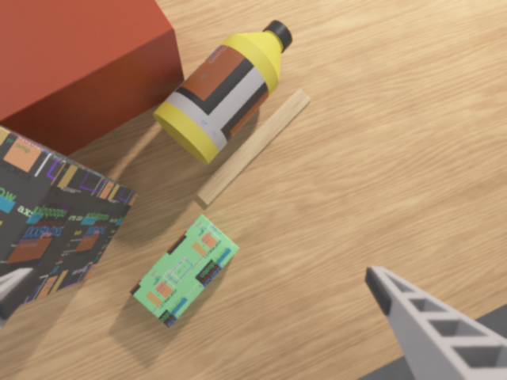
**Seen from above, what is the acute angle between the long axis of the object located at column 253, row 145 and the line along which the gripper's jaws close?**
46 degrees

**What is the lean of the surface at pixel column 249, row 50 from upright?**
87 degrees

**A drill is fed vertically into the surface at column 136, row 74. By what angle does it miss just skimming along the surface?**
0 degrees

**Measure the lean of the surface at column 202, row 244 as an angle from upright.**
90 degrees

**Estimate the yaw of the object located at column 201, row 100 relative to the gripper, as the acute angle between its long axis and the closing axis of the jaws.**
49 degrees

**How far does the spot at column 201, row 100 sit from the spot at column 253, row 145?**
8.6 cm

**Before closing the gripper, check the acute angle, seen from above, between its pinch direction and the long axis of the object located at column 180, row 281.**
48 degrees

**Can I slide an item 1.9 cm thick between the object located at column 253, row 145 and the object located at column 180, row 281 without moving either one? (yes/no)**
No

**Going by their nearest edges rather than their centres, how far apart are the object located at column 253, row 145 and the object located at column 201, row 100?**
1.7 cm

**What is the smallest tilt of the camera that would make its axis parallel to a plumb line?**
9 degrees

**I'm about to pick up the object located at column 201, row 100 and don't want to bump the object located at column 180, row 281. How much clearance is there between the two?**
4.9 cm

